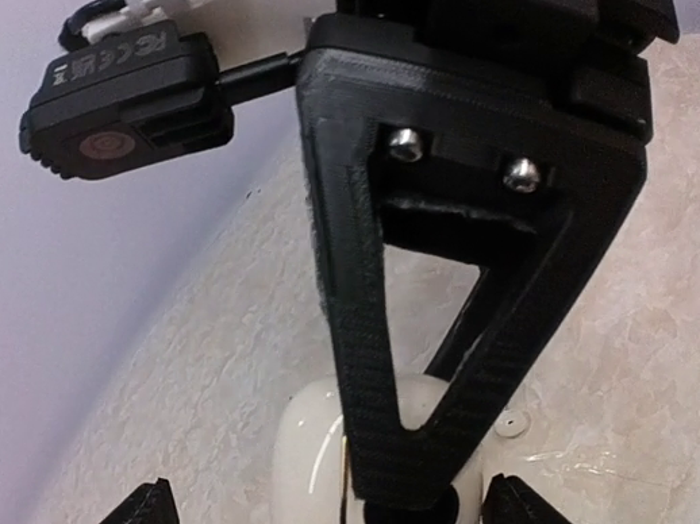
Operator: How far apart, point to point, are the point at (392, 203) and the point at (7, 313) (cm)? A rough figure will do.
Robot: 62
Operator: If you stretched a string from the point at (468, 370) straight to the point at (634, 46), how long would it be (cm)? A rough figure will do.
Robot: 7
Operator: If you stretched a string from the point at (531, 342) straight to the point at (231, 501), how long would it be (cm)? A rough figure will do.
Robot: 33
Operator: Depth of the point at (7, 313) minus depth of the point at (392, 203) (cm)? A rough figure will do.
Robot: 42
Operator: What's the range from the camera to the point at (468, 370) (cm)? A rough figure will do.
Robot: 8
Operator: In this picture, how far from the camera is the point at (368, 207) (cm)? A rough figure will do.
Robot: 7
